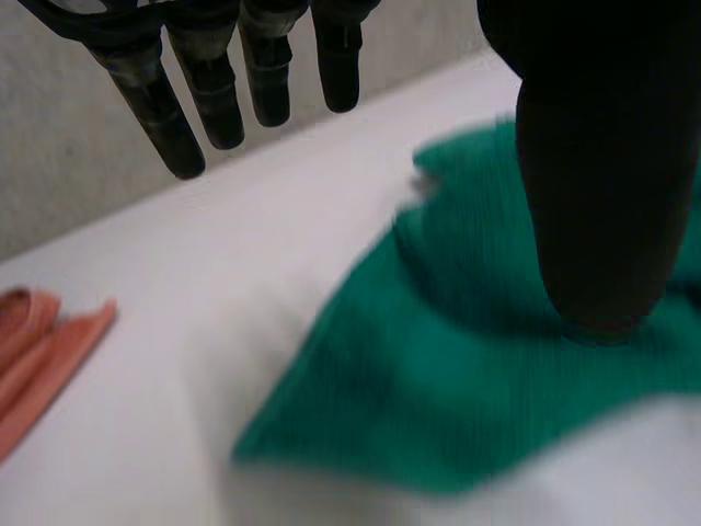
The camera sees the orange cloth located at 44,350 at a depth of 0.30 metres.
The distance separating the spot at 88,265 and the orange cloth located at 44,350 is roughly 0.20 metres.
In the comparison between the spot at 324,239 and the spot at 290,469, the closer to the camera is the spot at 290,469.
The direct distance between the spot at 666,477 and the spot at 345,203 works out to 0.32 metres.
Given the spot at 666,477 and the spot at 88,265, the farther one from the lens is the spot at 88,265.
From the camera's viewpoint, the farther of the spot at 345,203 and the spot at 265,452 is the spot at 345,203.
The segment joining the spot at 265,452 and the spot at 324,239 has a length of 0.20 metres.
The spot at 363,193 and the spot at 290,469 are 0.28 metres apart.
